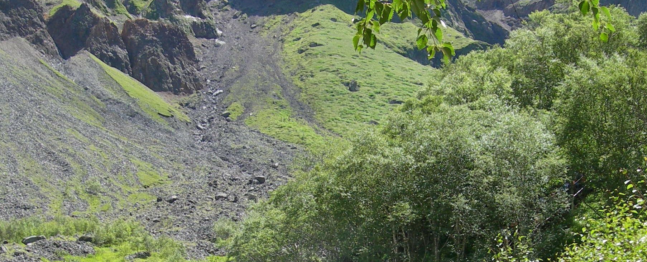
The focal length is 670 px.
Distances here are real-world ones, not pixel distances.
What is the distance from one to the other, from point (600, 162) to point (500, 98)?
1324 cm

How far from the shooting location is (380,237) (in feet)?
117

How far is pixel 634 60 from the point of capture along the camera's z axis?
37433 mm

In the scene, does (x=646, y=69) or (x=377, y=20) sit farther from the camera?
(x=646, y=69)

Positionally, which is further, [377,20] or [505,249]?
[505,249]

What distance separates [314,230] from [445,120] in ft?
32.9

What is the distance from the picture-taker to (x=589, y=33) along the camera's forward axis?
1944 inches

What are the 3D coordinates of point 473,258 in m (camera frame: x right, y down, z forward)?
(6.69, 5.69, 30.26)

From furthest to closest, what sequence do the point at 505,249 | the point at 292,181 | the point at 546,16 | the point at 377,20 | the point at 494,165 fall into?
the point at 546,16, the point at 292,181, the point at 494,165, the point at 505,249, the point at 377,20

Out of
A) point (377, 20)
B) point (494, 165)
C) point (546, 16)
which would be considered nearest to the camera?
point (377, 20)

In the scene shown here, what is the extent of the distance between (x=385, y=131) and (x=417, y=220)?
30.1ft

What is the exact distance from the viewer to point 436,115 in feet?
114

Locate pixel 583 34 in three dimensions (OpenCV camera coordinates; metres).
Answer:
(19.09, -7.08, 49.19)

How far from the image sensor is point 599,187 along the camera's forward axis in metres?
33.6

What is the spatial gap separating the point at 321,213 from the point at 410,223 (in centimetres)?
508

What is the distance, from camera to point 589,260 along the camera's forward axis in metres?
18.2

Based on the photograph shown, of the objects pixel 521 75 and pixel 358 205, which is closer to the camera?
pixel 358 205

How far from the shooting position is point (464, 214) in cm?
3081

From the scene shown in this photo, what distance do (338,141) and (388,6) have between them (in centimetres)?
3483

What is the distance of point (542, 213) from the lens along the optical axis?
30.6 meters

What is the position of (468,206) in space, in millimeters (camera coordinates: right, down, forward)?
(6323, 3277, 29573)

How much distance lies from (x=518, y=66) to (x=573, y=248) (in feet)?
110

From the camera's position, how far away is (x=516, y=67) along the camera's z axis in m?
52.8
